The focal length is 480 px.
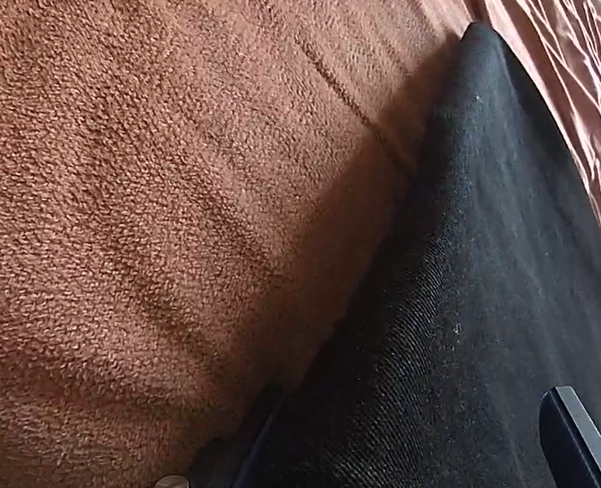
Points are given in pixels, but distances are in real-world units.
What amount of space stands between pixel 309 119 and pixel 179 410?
10.0 centimetres

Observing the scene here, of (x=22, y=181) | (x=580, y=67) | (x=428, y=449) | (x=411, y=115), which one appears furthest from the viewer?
(x=580, y=67)

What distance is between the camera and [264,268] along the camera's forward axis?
0.127 metres

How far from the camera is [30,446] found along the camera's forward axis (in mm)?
76

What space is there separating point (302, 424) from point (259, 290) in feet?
0.124

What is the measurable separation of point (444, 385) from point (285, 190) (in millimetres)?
71

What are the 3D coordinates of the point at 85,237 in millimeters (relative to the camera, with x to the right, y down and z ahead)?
(-45, -2, 93)

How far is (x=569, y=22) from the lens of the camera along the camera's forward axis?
607 millimetres

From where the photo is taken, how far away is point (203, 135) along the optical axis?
0.399 feet

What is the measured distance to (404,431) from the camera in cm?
10.6

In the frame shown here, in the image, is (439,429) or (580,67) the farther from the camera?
(580,67)

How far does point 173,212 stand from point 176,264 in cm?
1.2

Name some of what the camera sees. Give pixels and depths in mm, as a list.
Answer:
- brown fleece blanket (99, 78): 101 mm

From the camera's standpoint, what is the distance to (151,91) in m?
0.111

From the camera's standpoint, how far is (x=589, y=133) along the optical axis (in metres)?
0.538

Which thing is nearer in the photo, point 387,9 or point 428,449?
point 428,449

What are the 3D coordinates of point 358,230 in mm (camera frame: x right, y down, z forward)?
(19, -4, 160)

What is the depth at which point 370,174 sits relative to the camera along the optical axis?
173 millimetres
